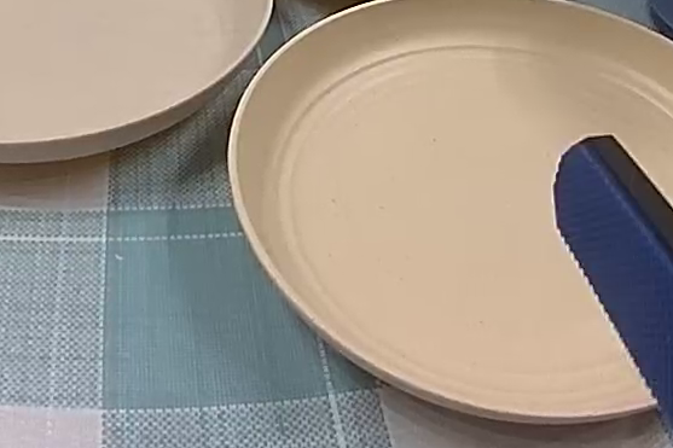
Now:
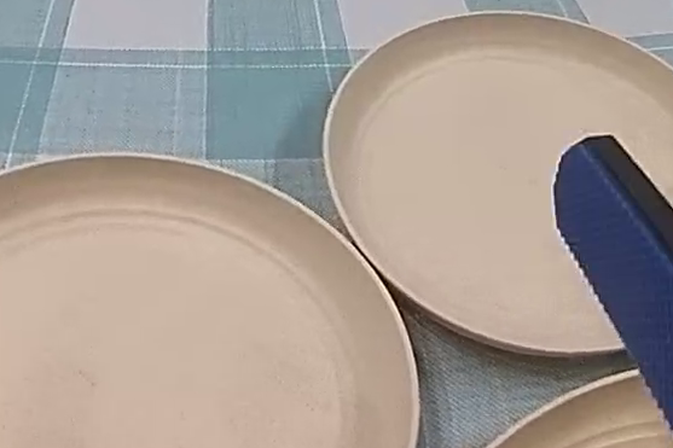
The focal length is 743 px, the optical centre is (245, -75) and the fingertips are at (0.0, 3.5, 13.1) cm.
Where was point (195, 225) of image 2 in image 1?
out of view
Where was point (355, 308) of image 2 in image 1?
out of view
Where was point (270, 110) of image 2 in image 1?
out of view
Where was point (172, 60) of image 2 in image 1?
out of view
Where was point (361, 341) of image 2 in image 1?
[241, 1]
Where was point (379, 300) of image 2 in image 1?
out of view
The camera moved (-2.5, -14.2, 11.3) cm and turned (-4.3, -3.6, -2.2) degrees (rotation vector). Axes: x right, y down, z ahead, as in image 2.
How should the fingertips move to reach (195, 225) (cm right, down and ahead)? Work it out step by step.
In image 1: out of view, so can't triangulate
Estimated depth ≈ 27.9 cm
Right of the camera ≈ -2.0 cm
Down from the camera ≈ 12.0 cm
Offset = (right, down, depth) − fingertips = (-2.0, 12.0, 27.9) − (0.0, 3.5, 13.1) = (-2.0, 8.5, 14.8) cm
Between the fingers? no
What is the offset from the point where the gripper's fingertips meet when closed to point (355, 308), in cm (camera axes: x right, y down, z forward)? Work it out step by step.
In image 1: out of view, so can't triangulate
Estimated depth ≈ 23.5 cm
Right of the camera ≈ 3.9 cm
Down from the camera ≈ 13.5 cm
Offset = (right, down, depth) − fingertips = (3.9, 13.5, 23.5) − (0.0, 3.5, 13.1) = (3.9, 10.0, 10.4) cm
Between the fingers? no
